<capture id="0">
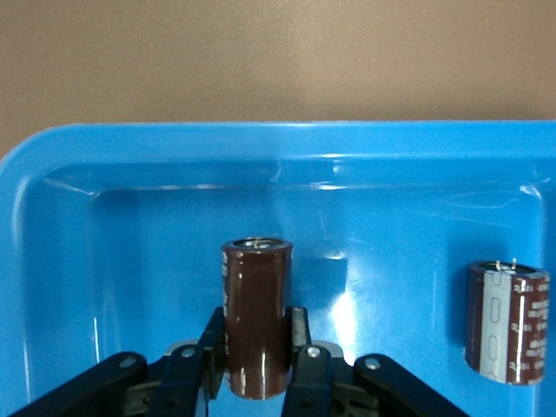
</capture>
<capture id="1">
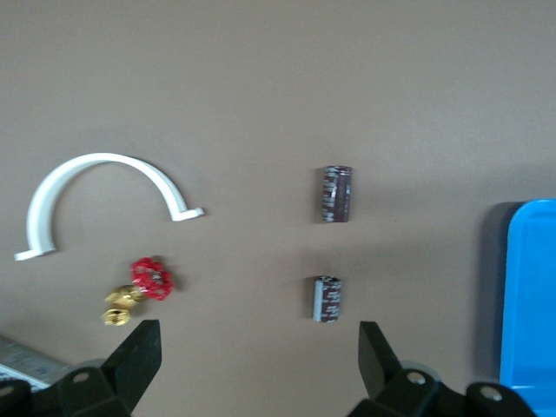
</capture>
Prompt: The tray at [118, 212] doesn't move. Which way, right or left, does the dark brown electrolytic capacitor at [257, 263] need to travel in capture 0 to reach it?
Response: Left

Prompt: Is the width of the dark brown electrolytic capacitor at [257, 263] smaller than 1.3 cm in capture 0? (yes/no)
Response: No

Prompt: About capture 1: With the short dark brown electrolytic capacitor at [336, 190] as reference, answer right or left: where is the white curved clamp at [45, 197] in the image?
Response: Left

